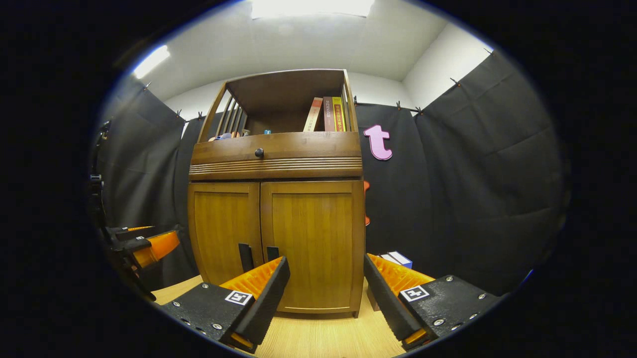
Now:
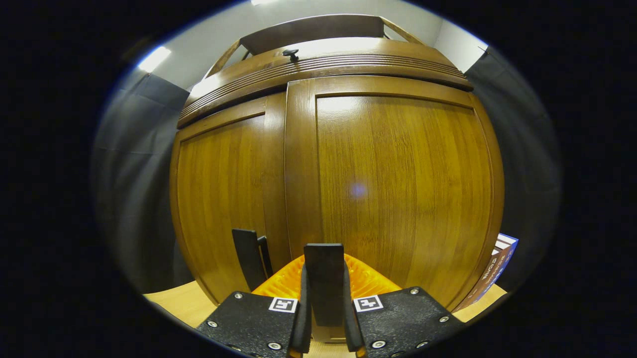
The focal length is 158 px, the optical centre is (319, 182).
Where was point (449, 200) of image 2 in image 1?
[323, 236]
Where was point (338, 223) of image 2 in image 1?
[277, 242]
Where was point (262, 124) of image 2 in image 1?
[247, 199]
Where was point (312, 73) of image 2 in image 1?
[271, 173]
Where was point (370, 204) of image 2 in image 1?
[288, 236]
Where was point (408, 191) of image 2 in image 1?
[303, 232]
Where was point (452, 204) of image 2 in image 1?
[324, 238]
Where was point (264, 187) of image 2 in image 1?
[249, 226]
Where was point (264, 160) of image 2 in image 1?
[249, 215]
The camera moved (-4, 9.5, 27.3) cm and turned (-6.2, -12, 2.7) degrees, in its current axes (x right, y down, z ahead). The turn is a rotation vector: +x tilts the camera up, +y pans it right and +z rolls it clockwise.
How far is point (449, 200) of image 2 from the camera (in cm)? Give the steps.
In image 1: (323, 236)
Lens distortion: too large to triangulate
Depth by eye ≈ 12.8 cm
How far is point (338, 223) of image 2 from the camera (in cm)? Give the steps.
In image 1: (277, 242)
Lens distortion: too large to triangulate
Depth by eye ≈ 14.9 cm
